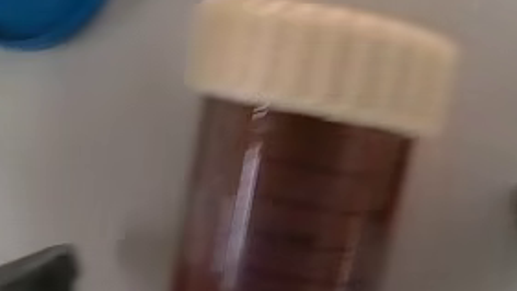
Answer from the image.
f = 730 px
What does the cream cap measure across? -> 12 mm.
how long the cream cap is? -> 31 mm.
